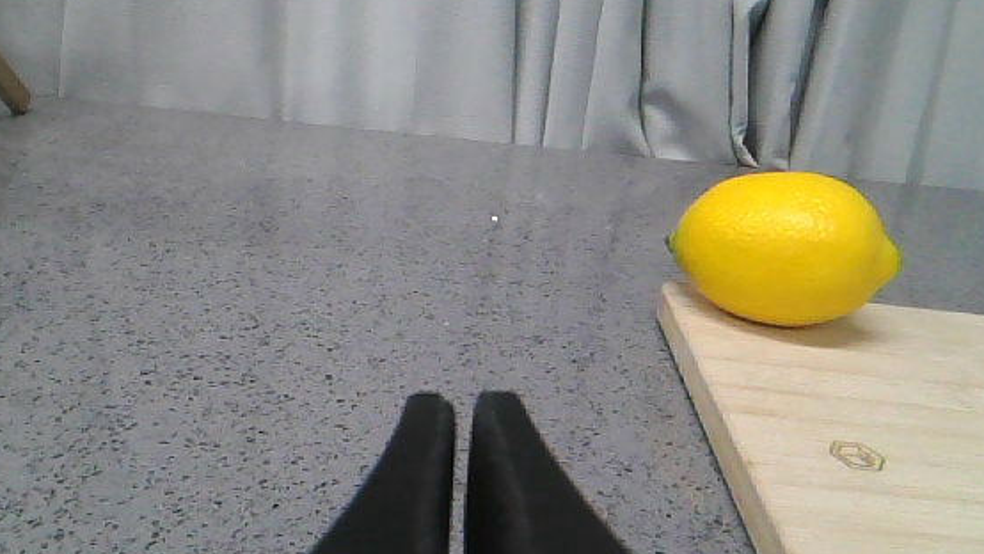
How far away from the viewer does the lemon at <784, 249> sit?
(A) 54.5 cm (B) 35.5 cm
B
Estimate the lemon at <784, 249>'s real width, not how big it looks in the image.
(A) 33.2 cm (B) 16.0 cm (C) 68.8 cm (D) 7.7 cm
D
